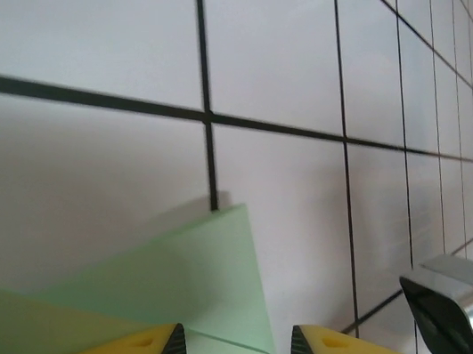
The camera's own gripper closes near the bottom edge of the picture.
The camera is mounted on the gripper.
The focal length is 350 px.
Left or right of the gripper: the green paper located at <193, 277>? Left
My hand camera: how far up or down to the green paper located at <193, 277> from my aim? Up 6 mm
How far in front of the tool tip does the green paper located at <193, 277> sit along the gripper's axis, ignoring sideways offset? 20 mm
